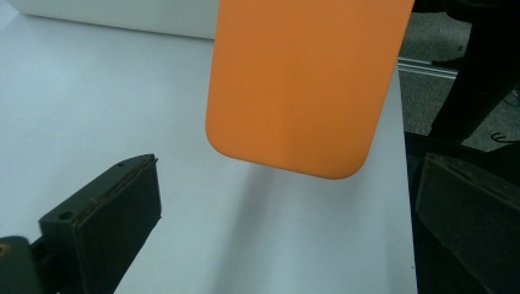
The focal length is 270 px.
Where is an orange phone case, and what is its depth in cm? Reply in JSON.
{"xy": [305, 53], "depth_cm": 10.5}
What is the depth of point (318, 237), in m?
0.164
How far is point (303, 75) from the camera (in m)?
0.107
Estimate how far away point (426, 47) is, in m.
1.126
